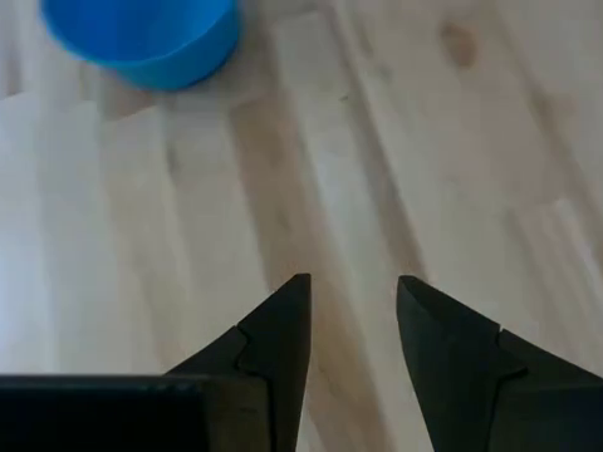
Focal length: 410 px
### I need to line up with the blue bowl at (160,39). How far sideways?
Relative to the jaws, the side-to-side position of the blue bowl at (160,39) is 123mm to the left.

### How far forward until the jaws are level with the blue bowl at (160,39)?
The blue bowl at (160,39) lies ahead of the gripper tips, along the gripper axis, by 214mm.

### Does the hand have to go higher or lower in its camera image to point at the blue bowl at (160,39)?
As shown by the wrist cam, the gripper reaches the blue bowl at (160,39) in aim by moving up.

